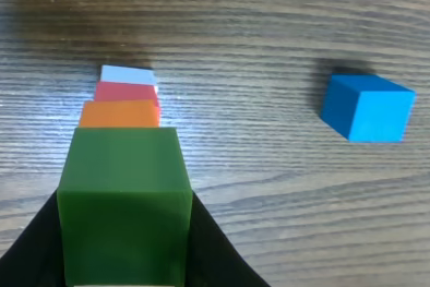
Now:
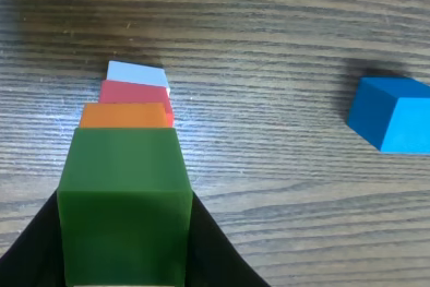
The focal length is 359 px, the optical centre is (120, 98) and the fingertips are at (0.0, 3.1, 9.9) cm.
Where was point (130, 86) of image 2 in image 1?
[123, 87]
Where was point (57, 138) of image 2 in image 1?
[56, 137]
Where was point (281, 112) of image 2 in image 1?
[260, 109]
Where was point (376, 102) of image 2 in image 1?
[345, 97]
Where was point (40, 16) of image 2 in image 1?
[40, 26]
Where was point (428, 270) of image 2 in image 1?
[403, 254]
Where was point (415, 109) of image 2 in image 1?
[376, 102]
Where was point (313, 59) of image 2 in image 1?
[287, 59]
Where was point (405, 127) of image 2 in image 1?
[369, 119]
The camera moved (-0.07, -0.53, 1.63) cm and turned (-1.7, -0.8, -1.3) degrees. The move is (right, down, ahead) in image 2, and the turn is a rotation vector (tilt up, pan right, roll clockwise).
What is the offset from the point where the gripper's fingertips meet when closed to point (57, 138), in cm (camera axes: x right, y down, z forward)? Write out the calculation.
Match in image 1: (56, 137)
Lens distortion: small
With the camera's turn undone = (56, 137) rotated by (1.7, 0.8, 1.3) degrees = (61, 125)
Parallax in y = 125 - 138 = -13 px
Pixels from centre = 125 - 98 = 27 px
Depth = (focal length · move down - pixels from centre · move ahead) / parallax = (359 · (-0.53) - 27 · 1.63) / (-13) = (-190.27 - 44.01) / (-13) = -234.28 / (-13) = 18.0 cm
Right of the camera = (x - centre x) · depth / focal length = (57 - 120) · 18.0 / 359 = -3.2 cm
Down from the camera = (y - centre y) · depth / focal length = (138 - 98) · 18.0 / 359 = 2.0 cm
From the fingertips = (right, down, depth) - fingertips = (-3.2, 2.0, 18.0) - (0.0, 3.1, 9.9) = (-3.2, -1.1, 8.1) cm
Is that point where the fingertips would close? no
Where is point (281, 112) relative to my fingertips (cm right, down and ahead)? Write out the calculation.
Match in image 1: (260, 109)
Lens distortion: small
With the camera's turn undone = (260, 109) rotated by (1.7, 0.8, 1.3) degrees = (266, 102)
Parallax in x = 266 - 281 = -15 px
Pixels from centre = 266 - 120 = 146 px
Depth = (focal length · move right - pixels from centre · move ahead) / parallax = (359 · (-0.07) - 146 · 1.63) / (-15) = (-25.13 - 237.98) / (-15) = -263.11 / (-15) = 17.5 cm
Right of the camera = (x - centre x) · depth / focal length = (281 - 120) · 17.5 / 359 = 7.8 cm
Down from the camera = (y - centre y) · depth / focal length = (112 - 98) · 17.5 / 359 = 0.7 cm
From the fingertips = (right, down, depth) - fingertips = (7.8, 0.7, 17.5) - (0.0, 3.1, 9.9) = (7.8, -2.4, 7.6) cm
Is that point where the fingertips would close? no
